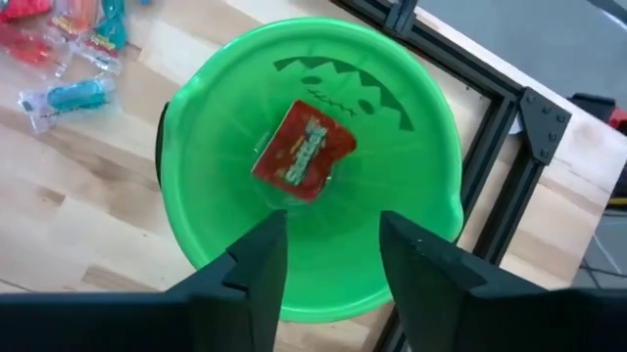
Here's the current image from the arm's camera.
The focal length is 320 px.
Starting from the current fingertip position, how should the arm move in the gripper frame to reach the green bucket near <323, 62> in metres?
left by 0.003, up by 0.051, forward by 0.121

Which side of the fingers is the red packet near <312, 142> on, and how far over in metres?
left by 0.011

Tell me how much farther the gripper must advance to line up with the red packet near <312, 142>. [metres]
0.188

